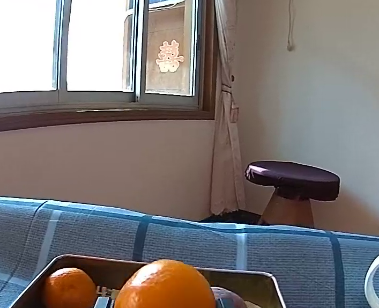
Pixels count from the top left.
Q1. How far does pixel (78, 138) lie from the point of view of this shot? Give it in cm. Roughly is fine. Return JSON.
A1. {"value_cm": 148}

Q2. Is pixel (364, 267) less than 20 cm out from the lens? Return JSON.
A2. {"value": false}

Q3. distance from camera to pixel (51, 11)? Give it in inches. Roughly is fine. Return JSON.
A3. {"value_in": 54}

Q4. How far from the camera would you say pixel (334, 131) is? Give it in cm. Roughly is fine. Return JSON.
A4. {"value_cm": 222}

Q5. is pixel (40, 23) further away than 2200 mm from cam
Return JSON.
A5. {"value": false}

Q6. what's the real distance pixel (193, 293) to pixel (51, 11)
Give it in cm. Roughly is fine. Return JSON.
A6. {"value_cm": 160}

